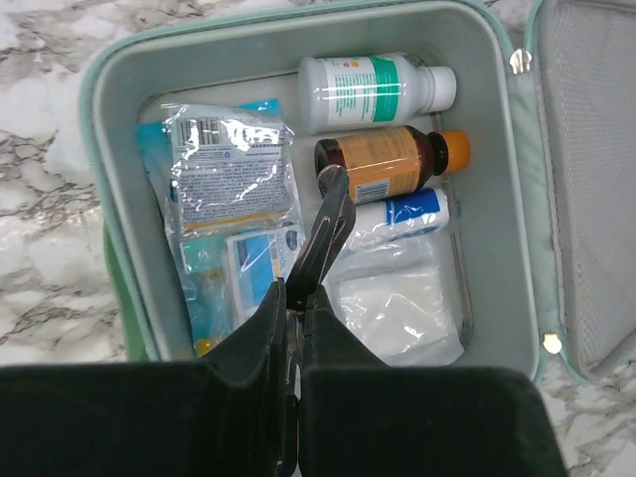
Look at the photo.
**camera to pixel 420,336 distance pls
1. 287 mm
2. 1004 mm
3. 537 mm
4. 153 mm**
1

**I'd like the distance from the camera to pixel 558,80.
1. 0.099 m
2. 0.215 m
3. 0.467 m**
2

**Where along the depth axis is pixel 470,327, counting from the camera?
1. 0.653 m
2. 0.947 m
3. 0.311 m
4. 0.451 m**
3

